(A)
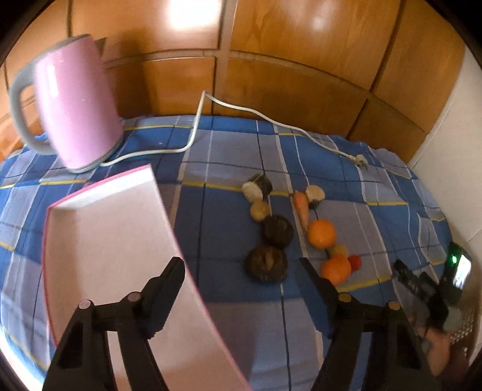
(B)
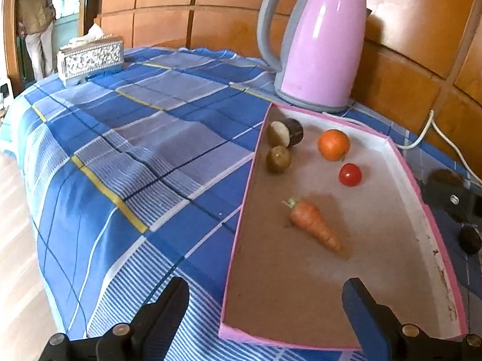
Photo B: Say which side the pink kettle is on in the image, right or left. right
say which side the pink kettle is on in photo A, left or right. left
